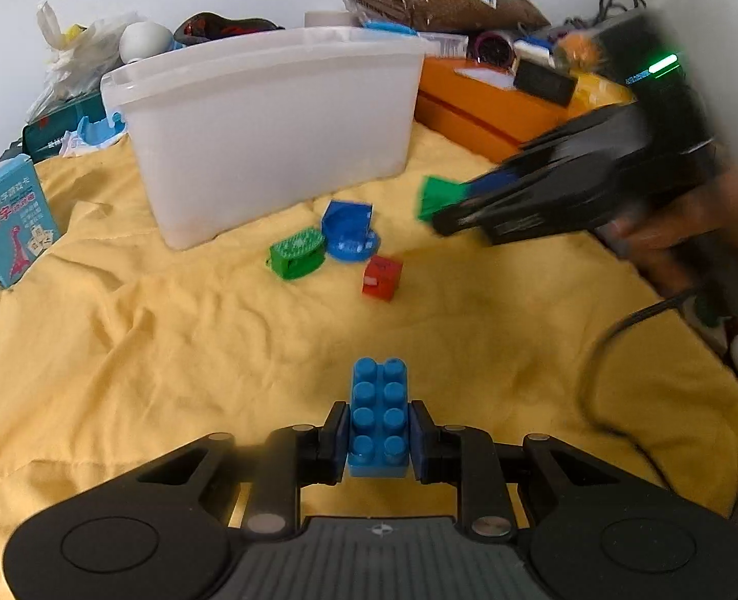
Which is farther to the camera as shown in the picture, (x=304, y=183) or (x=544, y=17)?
(x=544, y=17)

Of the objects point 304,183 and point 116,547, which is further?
point 304,183

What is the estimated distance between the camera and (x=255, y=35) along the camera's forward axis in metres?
0.311

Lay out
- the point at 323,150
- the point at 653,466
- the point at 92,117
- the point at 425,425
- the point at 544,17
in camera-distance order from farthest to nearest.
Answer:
the point at 544,17
the point at 92,117
the point at 323,150
the point at 653,466
the point at 425,425

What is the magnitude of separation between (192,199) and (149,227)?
0.071m

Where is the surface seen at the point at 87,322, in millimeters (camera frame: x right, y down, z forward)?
(-183, 12, 198)

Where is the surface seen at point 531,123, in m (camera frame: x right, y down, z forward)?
(0.159, -0.177, 0.324)

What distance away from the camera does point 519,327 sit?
22.0 cm

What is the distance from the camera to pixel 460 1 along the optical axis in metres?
0.414

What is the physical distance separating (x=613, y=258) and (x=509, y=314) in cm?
13.1

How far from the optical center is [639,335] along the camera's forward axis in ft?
0.713

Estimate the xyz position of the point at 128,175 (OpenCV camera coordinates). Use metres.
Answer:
(-0.262, -0.140, 0.340)

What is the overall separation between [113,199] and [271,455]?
0.354m

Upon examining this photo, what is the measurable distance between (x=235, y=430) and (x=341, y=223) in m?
0.150

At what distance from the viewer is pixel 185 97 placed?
188mm

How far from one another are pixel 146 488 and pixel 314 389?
126 mm

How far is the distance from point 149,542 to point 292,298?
0.619 ft

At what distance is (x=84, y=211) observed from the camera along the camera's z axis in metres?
0.286

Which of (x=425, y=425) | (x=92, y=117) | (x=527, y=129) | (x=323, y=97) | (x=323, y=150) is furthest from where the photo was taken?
(x=92, y=117)

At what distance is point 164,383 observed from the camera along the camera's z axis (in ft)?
0.595

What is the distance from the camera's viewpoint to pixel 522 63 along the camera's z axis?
12.59 inches

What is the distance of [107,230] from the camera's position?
27.2cm
